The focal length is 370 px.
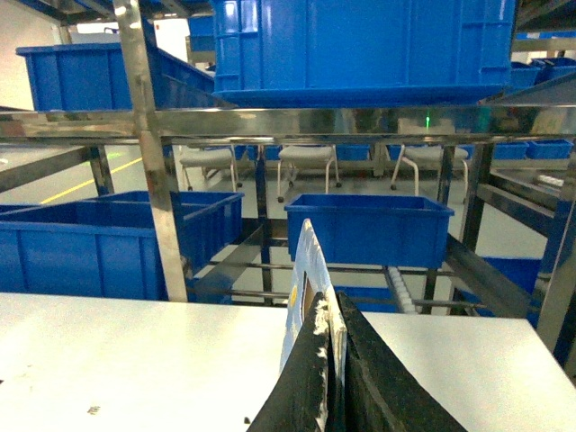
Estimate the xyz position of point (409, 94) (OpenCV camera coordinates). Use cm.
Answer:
(15.8, -18.4, 50.5)

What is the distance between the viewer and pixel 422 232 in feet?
3.37

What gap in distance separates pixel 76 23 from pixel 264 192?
0.85 m

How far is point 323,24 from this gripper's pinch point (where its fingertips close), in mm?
487

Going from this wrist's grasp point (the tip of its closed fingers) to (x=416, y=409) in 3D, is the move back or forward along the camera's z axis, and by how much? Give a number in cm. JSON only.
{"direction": "back", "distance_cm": 3.8}

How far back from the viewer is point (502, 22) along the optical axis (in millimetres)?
461

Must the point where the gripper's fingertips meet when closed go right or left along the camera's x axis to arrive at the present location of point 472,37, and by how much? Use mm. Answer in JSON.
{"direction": "right", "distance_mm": 222}

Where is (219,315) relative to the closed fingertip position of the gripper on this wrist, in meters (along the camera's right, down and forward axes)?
(-0.146, 0.140, 0.546)

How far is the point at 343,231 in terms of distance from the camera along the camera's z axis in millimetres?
1050

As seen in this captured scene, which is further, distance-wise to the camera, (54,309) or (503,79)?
(54,309)

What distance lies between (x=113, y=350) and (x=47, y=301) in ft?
0.74

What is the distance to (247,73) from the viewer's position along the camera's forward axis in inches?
20.15

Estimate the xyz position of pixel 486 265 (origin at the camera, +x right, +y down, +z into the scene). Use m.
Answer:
(0.480, 0.104, 0.910)

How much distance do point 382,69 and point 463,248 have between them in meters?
0.72

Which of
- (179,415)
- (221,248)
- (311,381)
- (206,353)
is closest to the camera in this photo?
(311,381)

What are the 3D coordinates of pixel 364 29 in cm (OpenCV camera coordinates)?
(9.1, -26.3, 48.3)

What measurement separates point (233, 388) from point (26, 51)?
91.2 cm

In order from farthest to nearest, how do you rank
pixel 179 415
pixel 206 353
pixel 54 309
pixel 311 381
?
pixel 54 309 > pixel 206 353 > pixel 179 415 > pixel 311 381

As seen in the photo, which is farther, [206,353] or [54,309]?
[54,309]

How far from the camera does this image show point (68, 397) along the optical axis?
0.49 meters

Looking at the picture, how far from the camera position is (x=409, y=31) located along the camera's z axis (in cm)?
47.4

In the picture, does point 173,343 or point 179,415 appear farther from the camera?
point 173,343

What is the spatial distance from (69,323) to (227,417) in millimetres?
366

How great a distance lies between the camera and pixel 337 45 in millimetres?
491

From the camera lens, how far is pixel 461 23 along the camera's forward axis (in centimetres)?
46.6

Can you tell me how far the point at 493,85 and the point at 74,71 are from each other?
897 millimetres

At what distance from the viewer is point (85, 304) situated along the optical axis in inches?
26.79
